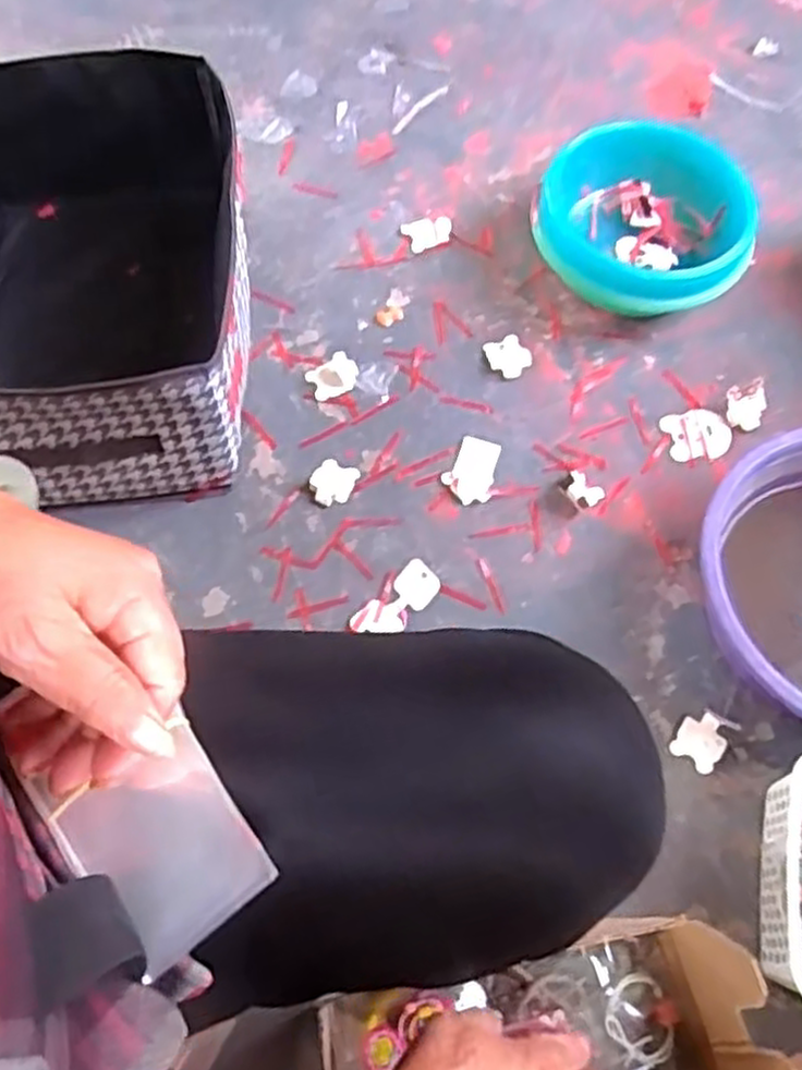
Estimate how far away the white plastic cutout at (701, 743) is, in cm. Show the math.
Edge pixels: (709, 712), (678, 757)
Actual size ≈ 5.0 cm
Size in pixels = √((709 - 678)² + (757 - 712)²) = 55 px
Focal length ≈ 830 px
Depth = focal length × actual size / size in pixels = 830 × 5.0 / 55 = 75.5 cm
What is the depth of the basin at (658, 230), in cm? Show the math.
Edge pixels: (530, 218), (759, 218)
Actual size ≈ 25.5 cm
Size in pixels = 759 - 530 = 229 px
Depth = focal length × actual size / size in pixels = 830 × 25.5 / 229 = 92.4 cm
